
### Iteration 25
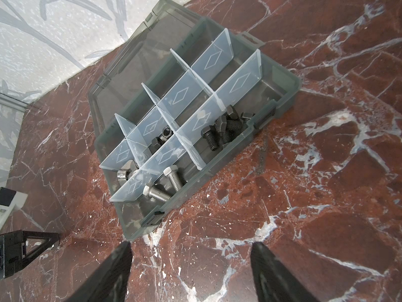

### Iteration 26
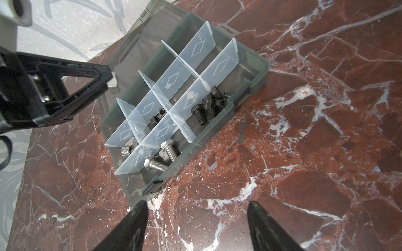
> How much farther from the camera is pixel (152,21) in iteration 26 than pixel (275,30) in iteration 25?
11.1 centimeters
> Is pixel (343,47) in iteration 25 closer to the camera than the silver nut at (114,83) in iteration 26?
no
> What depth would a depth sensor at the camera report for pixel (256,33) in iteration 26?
25.7 centimeters
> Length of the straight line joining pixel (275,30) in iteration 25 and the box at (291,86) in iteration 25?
12.4 centimeters
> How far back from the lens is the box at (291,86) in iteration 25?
21.7 centimeters
